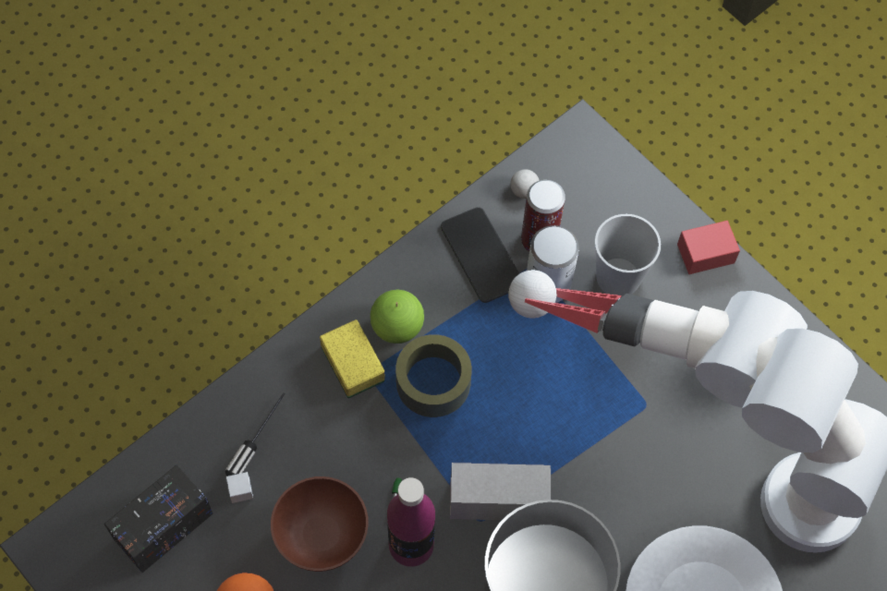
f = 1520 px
Find the distance between the ball located at column 531, row 290 and the camera. approx. 6.3 feet
Distance of the block located at column 708, row 247 relative to the ball located at column 531, row 290? approx. 1.2 feet
So how far away from us is the spot at pixel column 503, row 114 in this picture? approx. 10.8 feet
What is the distance between the camera and the block located at column 708, row 247? approx. 7.1 feet
